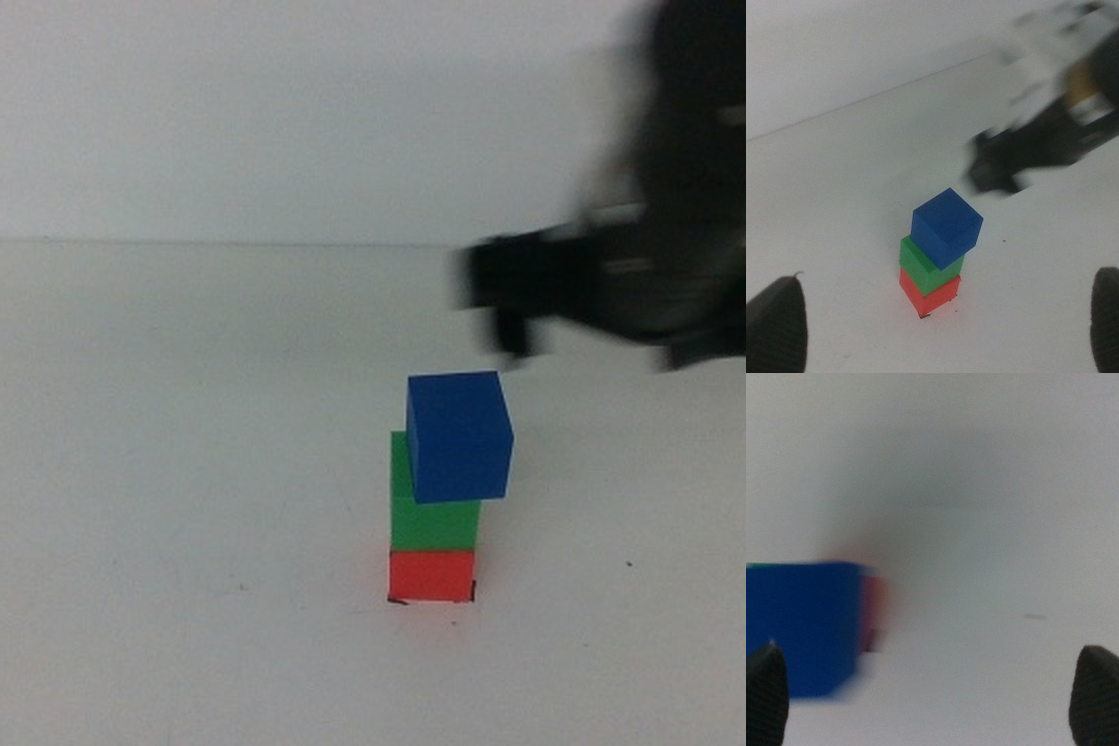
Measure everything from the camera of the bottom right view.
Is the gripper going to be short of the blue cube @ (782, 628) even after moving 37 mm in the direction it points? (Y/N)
Y.
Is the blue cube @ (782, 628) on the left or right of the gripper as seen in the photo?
left
